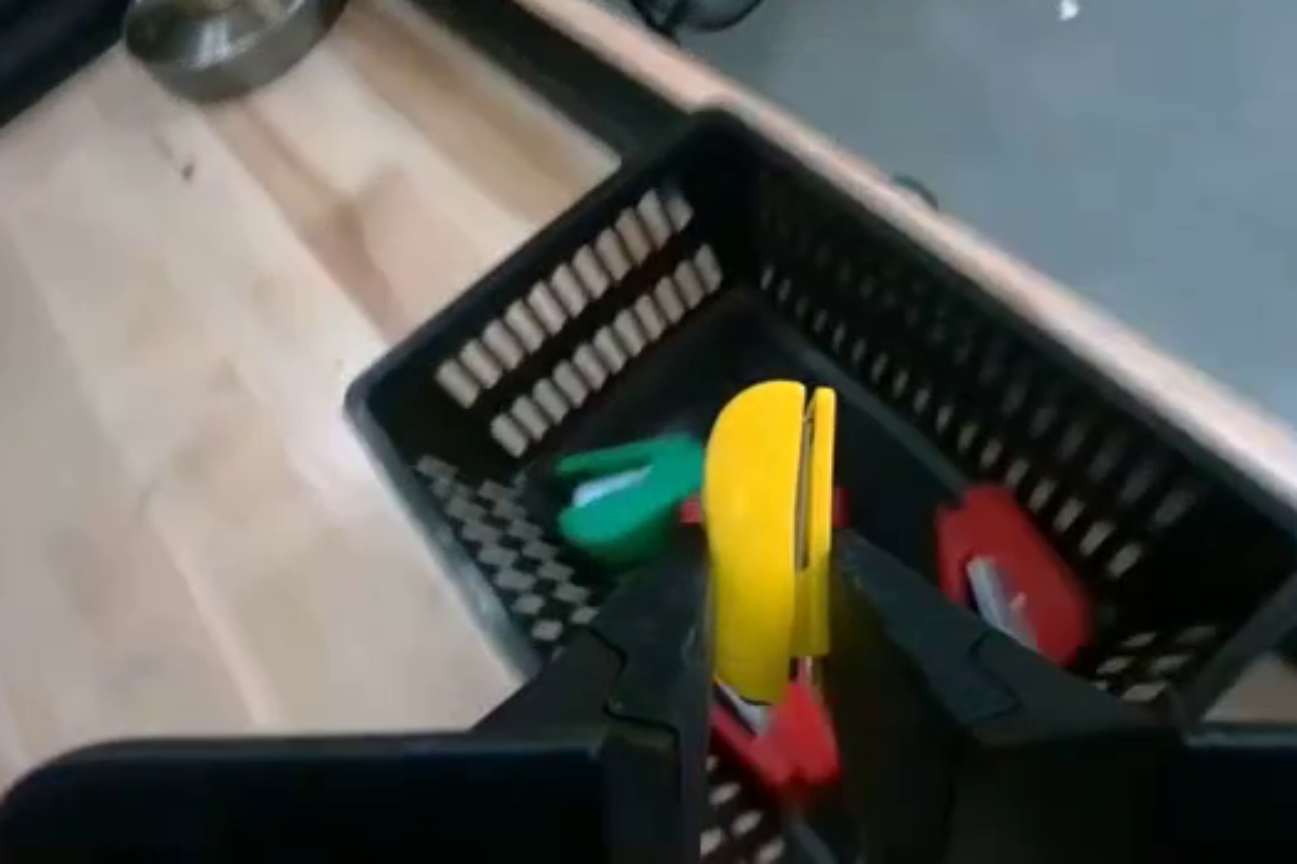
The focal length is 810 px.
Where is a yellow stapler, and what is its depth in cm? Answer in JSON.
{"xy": [771, 441], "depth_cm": 10.2}
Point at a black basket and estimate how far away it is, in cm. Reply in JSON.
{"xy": [716, 280], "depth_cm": 21.9}
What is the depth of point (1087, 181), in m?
1.190
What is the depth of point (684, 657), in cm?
6.9
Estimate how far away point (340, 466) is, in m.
0.238
